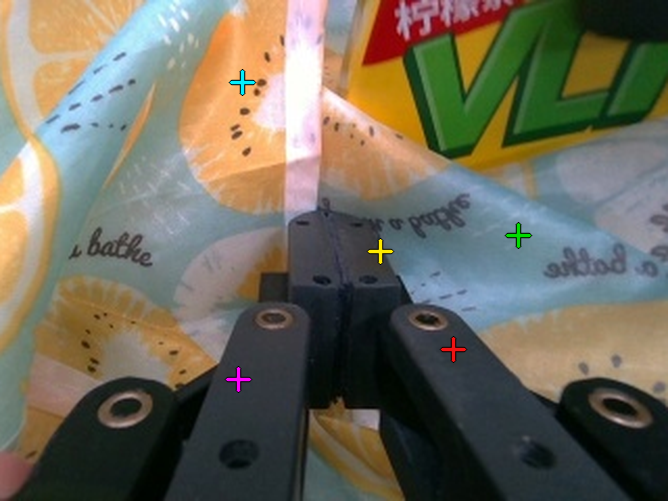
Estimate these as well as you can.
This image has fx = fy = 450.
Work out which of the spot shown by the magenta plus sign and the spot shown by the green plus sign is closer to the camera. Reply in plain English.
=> Of the spot shown by the magenta plus sign and the spot shown by the green plus sign, the shallower in depth is the spot shown by the magenta plus sign.
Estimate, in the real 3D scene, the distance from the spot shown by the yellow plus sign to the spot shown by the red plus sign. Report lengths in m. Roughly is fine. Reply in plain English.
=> The real-world distance between the spot shown by the yellow plus sign and the spot shown by the red plus sign is approximately 0.03 m.
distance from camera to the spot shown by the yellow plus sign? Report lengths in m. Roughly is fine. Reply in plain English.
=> In camera coordinates, the spot shown by the yellow plus sign has a depth of 0.09 m.
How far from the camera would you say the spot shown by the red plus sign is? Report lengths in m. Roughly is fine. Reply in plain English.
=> The depth at the spot shown by the red plus sign is 0.06 m.
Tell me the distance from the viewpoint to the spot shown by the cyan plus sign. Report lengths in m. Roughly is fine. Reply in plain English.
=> The spot shown by the cyan plus sign appears at a camera distance of 0.10 m.
